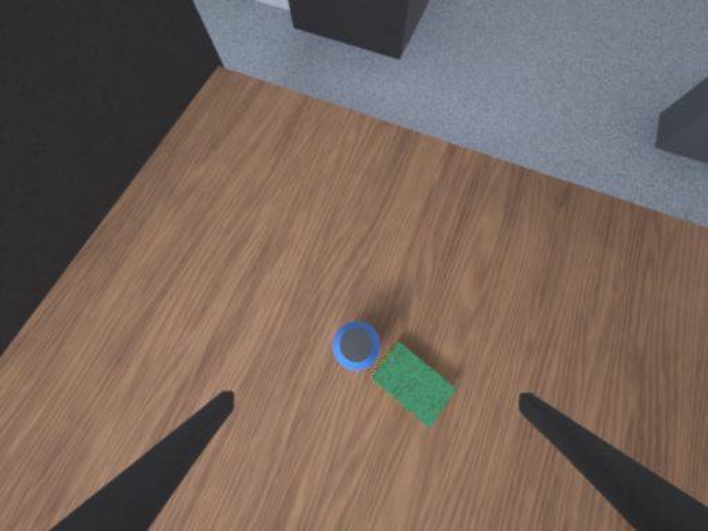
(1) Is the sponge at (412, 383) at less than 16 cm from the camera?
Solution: no
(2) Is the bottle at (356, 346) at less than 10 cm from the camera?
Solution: no
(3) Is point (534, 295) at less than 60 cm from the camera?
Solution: yes
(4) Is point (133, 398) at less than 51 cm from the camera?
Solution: yes
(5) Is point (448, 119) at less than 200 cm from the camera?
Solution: yes
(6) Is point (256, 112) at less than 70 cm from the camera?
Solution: yes
